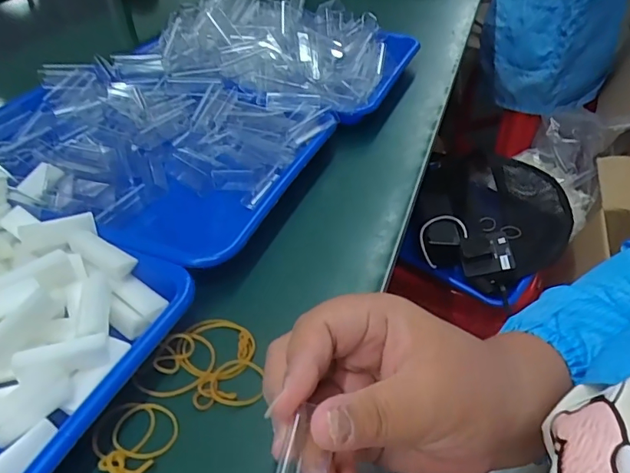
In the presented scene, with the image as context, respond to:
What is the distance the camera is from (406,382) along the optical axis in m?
0.214

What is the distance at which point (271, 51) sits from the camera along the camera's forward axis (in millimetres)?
549

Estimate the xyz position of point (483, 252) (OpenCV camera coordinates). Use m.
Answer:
(0.248, 0.023, 0.704)

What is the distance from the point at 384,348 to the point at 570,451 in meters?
0.088

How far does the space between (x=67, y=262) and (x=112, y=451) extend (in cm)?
12.2

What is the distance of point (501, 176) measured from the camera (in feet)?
2.851

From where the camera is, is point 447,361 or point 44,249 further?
point 44,249

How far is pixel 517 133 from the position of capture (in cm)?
144.9

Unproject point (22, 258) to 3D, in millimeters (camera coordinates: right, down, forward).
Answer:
(-191, 14, 335)

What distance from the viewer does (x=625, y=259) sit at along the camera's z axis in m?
0.361

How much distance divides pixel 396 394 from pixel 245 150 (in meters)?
0.308

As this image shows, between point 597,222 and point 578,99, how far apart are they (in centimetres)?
78.6

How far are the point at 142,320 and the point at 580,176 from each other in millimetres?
1221

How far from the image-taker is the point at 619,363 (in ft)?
0.722

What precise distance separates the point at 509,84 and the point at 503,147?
19.3cm

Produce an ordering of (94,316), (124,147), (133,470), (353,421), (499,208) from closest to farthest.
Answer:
(353,421)
(133,470)
(94,316)
(124,147)
(499,208)

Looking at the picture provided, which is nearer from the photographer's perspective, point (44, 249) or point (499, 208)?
point (44, 249)

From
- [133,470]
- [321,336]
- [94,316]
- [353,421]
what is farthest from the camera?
[94,316]

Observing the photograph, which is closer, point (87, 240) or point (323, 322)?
point (323, 322)

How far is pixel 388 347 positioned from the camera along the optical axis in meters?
0.233

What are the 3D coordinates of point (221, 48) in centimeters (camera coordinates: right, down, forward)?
(-10.1, -20.4, 53.9)

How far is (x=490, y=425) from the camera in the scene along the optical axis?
0.221 m

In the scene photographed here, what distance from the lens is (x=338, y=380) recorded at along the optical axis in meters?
0.244
